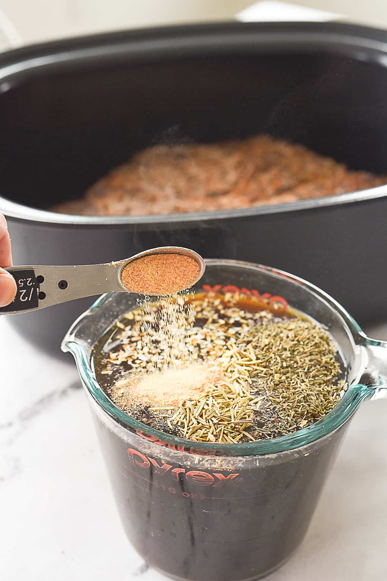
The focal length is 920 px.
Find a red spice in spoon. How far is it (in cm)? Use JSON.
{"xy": [160, 274], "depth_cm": 40.3}
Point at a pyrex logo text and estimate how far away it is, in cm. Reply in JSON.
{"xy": [182, 472], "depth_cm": 34.6}
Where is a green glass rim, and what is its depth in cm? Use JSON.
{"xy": [238, 448], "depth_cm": 33.5}
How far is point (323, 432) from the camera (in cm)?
34.8
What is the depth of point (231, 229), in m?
0.450
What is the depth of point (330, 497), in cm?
43.4
